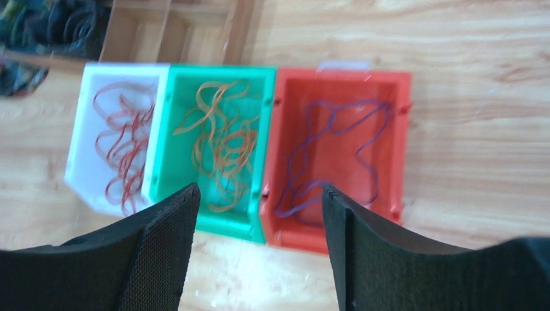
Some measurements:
<question>If the goal is to get the white bin seen at 78,155 nearer the photo's vertical midline, should I tap its left or right side?</question>
<answer>left</answer>
<question>Is the right half of the image free of the part of the white bin seen at 78,155?</question>
<answer>yes</answer>
